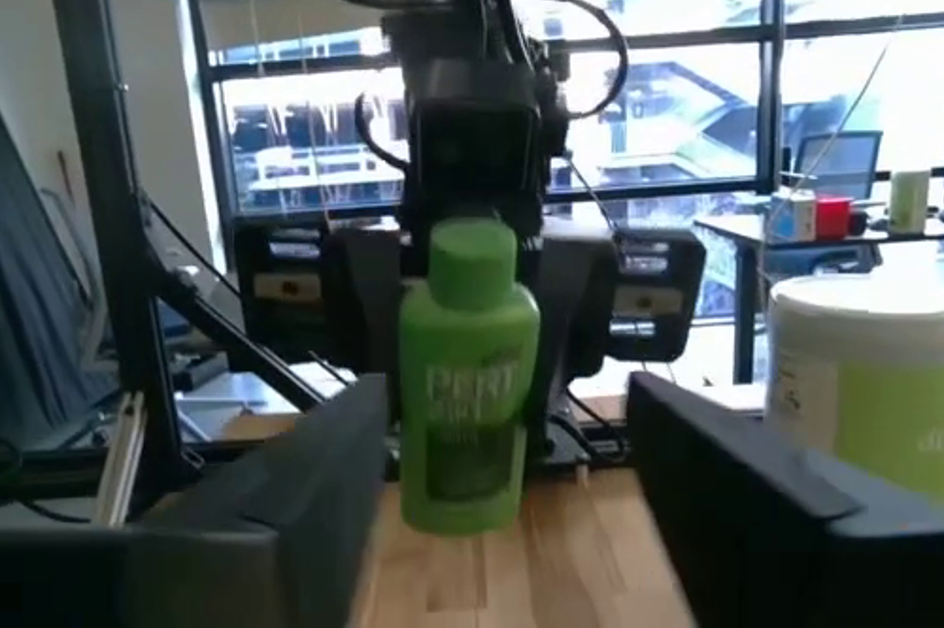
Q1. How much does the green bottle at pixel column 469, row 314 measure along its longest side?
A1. ~93 millimetres

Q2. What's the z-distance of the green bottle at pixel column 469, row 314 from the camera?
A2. ~153 millimetres

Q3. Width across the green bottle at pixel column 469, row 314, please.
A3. ~35 millimetres

